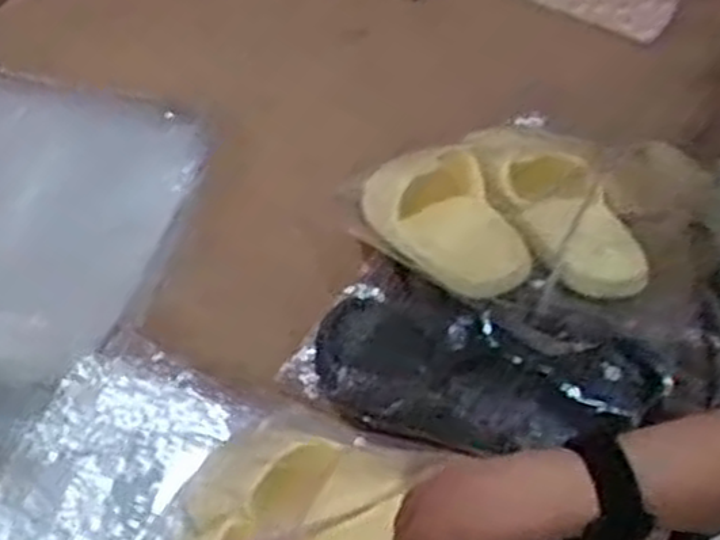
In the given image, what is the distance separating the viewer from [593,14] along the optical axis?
1128mm

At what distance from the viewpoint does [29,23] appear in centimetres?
113.6

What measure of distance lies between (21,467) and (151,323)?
164 millimetres

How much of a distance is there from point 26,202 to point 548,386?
52.1 centimetres

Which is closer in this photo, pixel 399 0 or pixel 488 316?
pixel 488 316

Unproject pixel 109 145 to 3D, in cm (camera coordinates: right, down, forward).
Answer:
(-24.9, -12.3, 99.8)

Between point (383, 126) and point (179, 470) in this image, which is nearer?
point (179, 470)

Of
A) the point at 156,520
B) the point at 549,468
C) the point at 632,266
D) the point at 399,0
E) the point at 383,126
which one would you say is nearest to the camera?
the point at 549,468

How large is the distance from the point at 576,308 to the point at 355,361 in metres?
0.188

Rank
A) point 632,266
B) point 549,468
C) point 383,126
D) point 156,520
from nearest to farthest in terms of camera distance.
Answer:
1. point 549,468
2. point 156,520
3. point 632,266
4. point 383,126

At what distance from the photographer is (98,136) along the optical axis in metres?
0.997

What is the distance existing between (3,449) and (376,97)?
65.1cm

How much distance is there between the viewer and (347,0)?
1138 millimetres

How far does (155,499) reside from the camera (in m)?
0.793

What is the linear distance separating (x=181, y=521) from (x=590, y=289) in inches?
14.96

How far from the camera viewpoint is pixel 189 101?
125.8 centimetres

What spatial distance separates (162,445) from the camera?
0.817 metres

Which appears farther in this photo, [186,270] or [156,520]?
[186,270]

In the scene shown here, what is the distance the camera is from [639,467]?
1.750ft

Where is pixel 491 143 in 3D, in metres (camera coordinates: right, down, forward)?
(0.116, -0.112, 0.907)

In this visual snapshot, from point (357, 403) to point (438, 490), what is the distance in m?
0.316

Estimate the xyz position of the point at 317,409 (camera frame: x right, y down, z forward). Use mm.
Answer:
(-35, 116, 844)

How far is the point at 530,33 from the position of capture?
1.155 m
